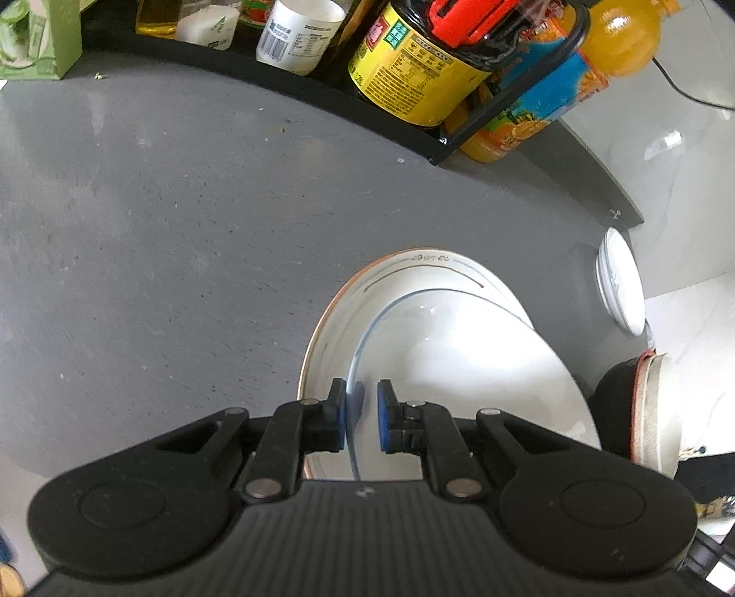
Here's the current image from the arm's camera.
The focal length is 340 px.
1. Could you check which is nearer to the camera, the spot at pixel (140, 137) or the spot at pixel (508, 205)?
the spot at pixel (140, 137)
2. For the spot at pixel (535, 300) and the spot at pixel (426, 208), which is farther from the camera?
the spot at pixel (535, 300)
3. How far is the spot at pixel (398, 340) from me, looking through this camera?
19.1cm
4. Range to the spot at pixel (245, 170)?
20.5cm
